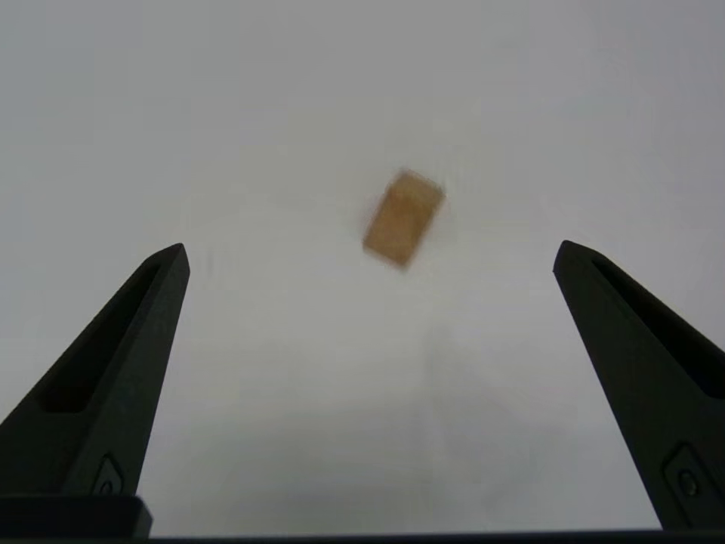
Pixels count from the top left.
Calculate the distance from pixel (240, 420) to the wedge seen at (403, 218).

I get 12.1 centimetres.

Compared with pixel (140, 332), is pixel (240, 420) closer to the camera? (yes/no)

No

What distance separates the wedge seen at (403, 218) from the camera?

Roughly 23.0 centimetres from the viewpoint.

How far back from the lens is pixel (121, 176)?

About 24.5 centimetres from the camera.

